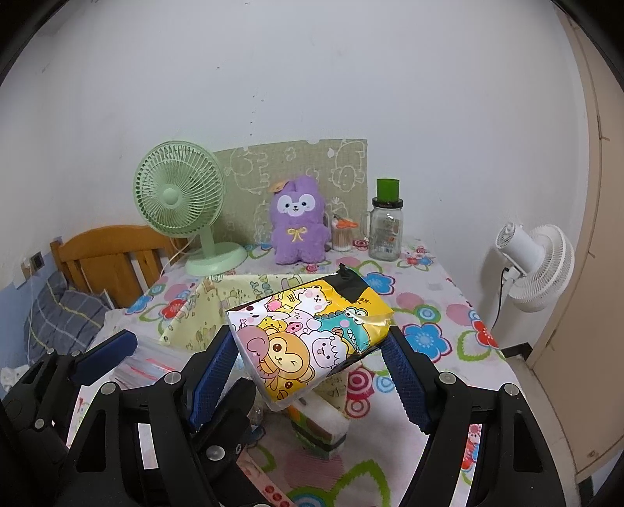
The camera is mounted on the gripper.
If I'm looking through this camera, how far away is the spot at pixel column 436, row 185 in cm? Answer: The spot at pixel column 436, row 185 has a depth from the camera of 59.5 centimeters.
If you measured straight from the spot at pixel column 436, row 185 to the spot at pixel column 137, row 147 with a ruler, what would you get in cm? Answer: Between the spot at pixel column 436, row 185 and the spot at pixel column 137, row 147, the distance is 93.9 centimeters.
How far into the scene is the spot at pixel column 305, row 409, counting from the camera in cm? Answer: The spot at pixel column 305, row 409 is at a depth of 17.7 centimeters.
Need depth of the spot at pixel column 229, row 192 from the camera. (in cm) Answer: The spot at pixel column 229, row 192 is at a depth of 63.7 centimeters.
Please identify which of the spot at pixel column 410, row 318 and the spot at pixel column 137, row 147 is nearest the camera. Answer: Out of the spot at pixel column 410, row 318 and the spot at pixel column 137, row 147, closest to the camera is the spot at pixel column 410, row 318.
What distance is there between the spot at pixel column 444, row 257 and the spot at pixel column 305, row 409 in cm? Answer: Measured in 3D, the distance from the spot at pixel column 444, row 257 to the spot at pixel column 305, row 409 is 69.4 centimeters.
distance from camera to the spot at pixel column 398, row 148 in cm? Answer: Relative to the camera, the spot at pixel column 398, row 148 sits at a depth of 55.9 centimeters.
